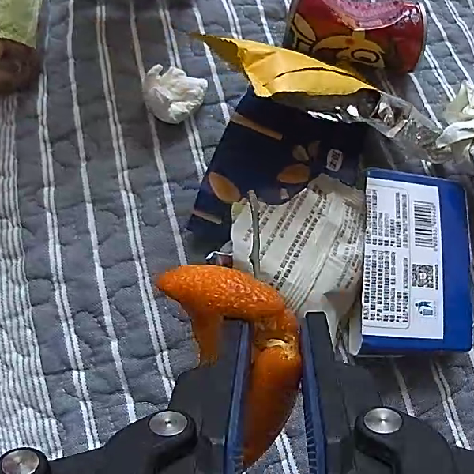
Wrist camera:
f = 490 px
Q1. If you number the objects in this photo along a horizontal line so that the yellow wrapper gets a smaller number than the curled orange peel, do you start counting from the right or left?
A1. Right.

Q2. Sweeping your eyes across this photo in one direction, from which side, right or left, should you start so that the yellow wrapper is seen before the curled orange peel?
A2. Right.

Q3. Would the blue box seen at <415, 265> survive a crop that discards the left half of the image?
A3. Yes.

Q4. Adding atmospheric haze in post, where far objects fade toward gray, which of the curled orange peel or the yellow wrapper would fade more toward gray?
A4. The yellow wrapper.

